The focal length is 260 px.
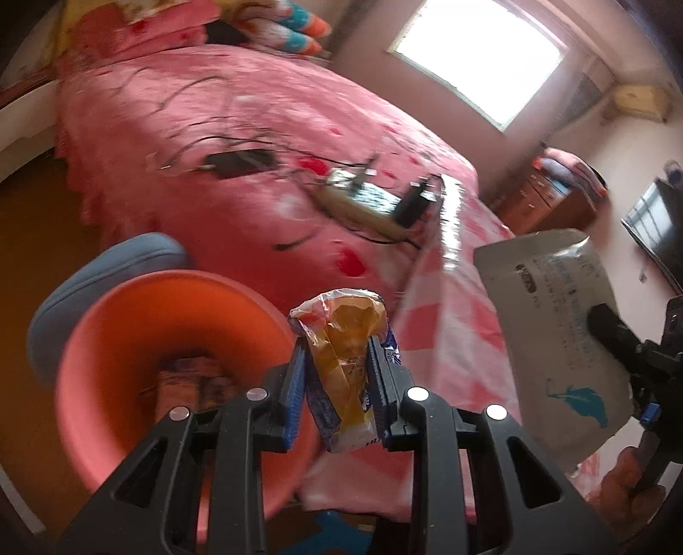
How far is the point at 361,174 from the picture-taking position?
1.386 ft

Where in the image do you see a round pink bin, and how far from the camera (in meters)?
(171, 363), 0.266 meters

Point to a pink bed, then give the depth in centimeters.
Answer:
(256, 120), 49.7 centimeters

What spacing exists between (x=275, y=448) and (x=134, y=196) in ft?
1.43

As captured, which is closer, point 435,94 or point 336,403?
point 336,403

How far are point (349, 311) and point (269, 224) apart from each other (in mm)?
227

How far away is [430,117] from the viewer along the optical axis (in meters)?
2.14

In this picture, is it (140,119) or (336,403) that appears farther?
(140,119)

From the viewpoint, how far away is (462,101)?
190.8 cm

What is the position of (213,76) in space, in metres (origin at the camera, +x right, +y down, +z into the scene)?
(-0.421, -0.682, 0.608)

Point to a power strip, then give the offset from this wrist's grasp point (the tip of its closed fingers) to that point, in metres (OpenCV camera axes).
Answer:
(367,201), offset (0.049, -0.161, 0.285)

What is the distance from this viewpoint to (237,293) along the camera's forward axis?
0.697ft

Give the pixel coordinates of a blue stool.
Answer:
(107, 273)

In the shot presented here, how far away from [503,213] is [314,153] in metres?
2.10

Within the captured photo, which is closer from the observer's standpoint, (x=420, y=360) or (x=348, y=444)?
(x=348, y=444)

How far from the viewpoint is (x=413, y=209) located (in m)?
0.39

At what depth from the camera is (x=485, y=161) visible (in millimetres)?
2143

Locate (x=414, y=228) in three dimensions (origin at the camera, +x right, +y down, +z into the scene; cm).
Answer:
(12.6, -8.3, 41.5)

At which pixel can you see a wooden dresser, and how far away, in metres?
(542, 201), 1.381 metres

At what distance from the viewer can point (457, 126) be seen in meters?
2.08

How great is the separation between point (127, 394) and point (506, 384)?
0.41 m

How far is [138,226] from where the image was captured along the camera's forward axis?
0.33 m
